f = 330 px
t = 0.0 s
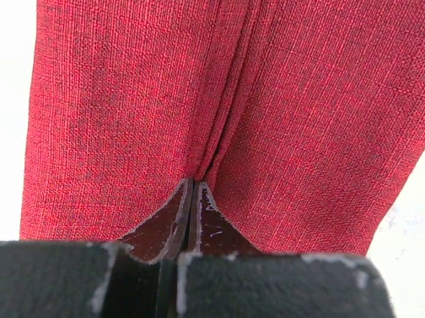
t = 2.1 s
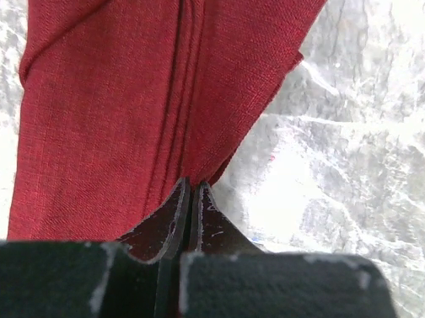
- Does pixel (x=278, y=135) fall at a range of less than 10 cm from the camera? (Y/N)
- N
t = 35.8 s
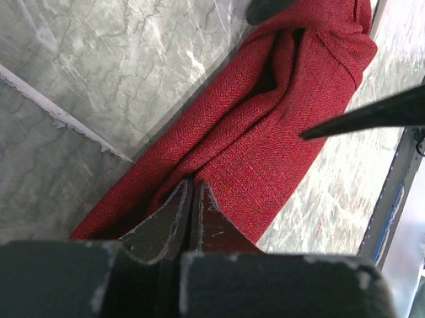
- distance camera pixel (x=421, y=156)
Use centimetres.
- approx. 51.3 cm
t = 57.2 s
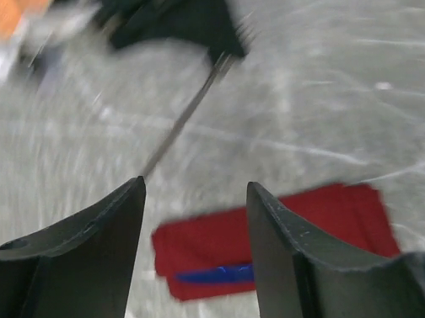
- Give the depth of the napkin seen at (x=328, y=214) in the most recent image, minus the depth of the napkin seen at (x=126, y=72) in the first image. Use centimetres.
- 19.5 cm
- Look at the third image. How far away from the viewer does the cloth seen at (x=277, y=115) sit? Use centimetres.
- approx. 16.1 cm
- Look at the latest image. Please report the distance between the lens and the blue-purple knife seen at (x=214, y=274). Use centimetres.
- approx. 36.8 cm
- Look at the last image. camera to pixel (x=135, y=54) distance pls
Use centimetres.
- approx. 47.2 cm
